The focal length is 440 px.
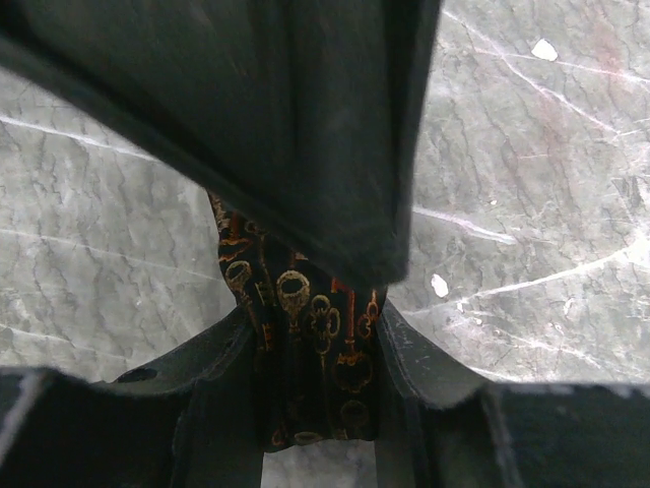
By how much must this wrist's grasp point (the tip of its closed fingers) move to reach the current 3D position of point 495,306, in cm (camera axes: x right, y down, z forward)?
(6.1, 0.4, 0.5)

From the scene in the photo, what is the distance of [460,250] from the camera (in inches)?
6.27

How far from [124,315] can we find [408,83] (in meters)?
0.134

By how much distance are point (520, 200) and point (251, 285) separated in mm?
108

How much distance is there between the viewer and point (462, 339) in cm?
15.3

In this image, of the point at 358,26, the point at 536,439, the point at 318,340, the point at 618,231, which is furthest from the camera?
the point at 618,231

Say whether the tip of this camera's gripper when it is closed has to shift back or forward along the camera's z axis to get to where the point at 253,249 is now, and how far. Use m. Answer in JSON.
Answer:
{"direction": "back", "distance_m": 0.034}

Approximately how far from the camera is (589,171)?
16.3 centimetres

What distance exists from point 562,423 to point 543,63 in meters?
0.180

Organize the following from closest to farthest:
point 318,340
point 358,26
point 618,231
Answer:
point 358,26
point 318,340
point 618,231

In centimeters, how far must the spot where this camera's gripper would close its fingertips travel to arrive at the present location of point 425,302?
3.6

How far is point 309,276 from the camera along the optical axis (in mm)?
109

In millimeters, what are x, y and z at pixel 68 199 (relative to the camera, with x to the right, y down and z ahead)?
(-97, -17, 169)

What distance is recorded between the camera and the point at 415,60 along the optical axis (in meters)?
0.068

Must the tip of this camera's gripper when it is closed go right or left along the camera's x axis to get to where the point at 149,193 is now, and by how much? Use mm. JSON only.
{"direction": "left", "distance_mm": 66}

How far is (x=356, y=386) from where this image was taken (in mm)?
106

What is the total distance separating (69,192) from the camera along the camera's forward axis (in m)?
0.170

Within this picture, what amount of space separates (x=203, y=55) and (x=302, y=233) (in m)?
0.032

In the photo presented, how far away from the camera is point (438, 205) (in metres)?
0.163

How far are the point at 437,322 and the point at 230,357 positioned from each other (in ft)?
0.296

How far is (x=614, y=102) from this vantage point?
16.8 cm

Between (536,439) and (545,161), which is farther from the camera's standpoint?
(545,161)

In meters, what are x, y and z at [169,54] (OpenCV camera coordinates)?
(-0.022, -0.026, 0.062)

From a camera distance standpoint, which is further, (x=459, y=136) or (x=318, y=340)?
(x=459, y=136)

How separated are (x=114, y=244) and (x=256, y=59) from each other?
124 millimetres

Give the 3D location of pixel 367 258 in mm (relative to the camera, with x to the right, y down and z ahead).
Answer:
(8, 3, 84)

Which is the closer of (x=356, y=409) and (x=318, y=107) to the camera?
(x=318, y=107)
